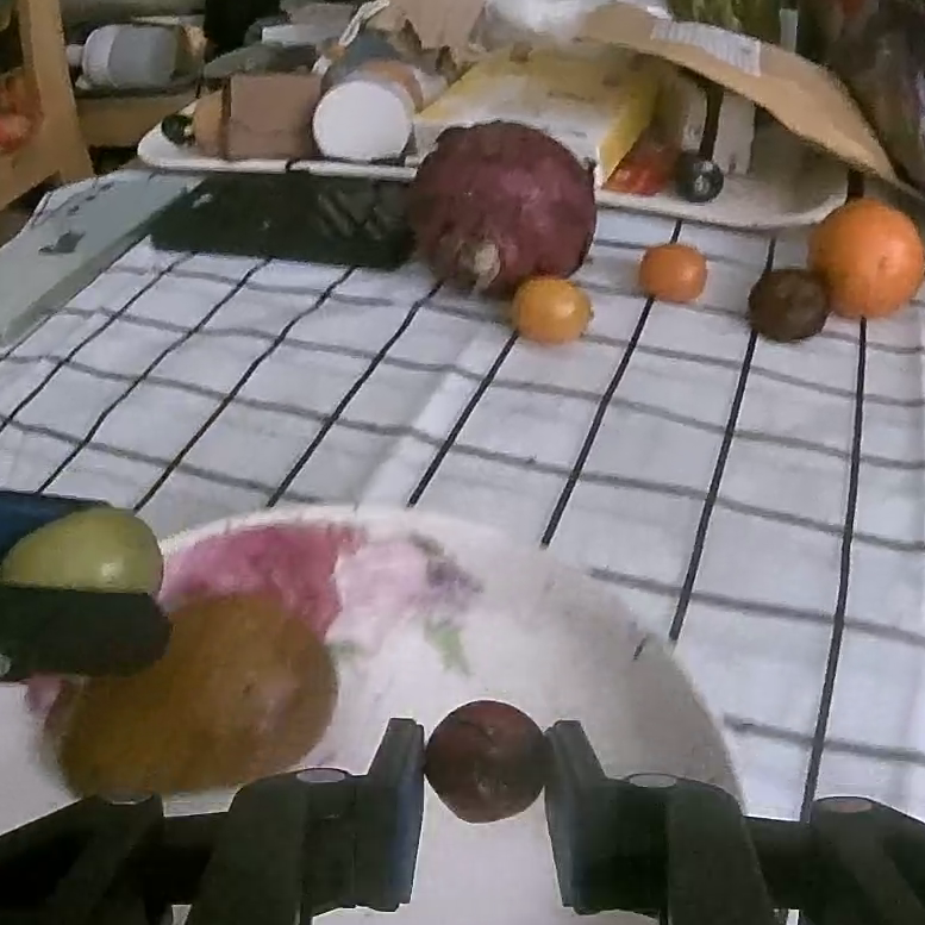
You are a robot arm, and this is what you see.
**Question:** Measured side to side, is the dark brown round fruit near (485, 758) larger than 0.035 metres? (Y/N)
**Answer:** N

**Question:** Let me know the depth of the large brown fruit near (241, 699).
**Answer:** 0.196 metres

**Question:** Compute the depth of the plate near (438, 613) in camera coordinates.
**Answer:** 0.242 metres

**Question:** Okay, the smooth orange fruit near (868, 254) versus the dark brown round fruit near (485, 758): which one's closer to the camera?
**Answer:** the dark brown round fruit

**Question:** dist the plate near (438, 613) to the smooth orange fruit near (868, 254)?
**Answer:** 0.233 metres

